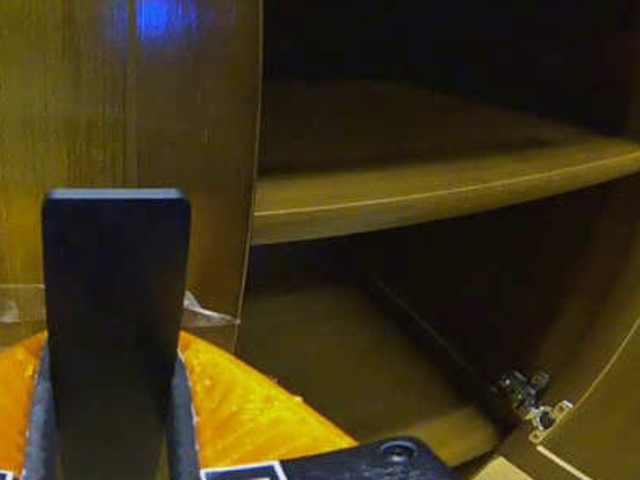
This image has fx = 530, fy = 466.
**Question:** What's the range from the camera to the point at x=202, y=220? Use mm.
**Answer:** 135

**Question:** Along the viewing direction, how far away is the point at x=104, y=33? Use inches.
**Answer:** 4.0

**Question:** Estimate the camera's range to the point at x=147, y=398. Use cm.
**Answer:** 12.2

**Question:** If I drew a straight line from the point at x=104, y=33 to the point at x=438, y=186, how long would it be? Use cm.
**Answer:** 12.4

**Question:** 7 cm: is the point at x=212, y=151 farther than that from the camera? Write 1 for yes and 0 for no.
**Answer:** 1

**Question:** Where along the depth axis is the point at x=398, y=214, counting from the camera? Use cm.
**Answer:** 16.6

